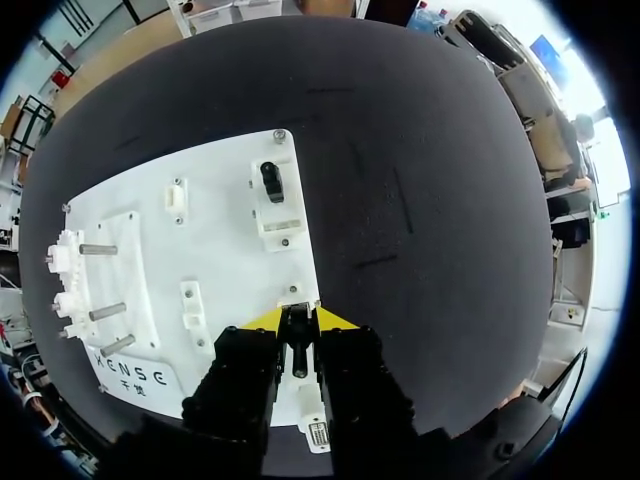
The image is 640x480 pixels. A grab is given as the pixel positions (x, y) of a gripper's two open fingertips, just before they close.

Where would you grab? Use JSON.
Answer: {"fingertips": [[160, 206], [196, 200]]}

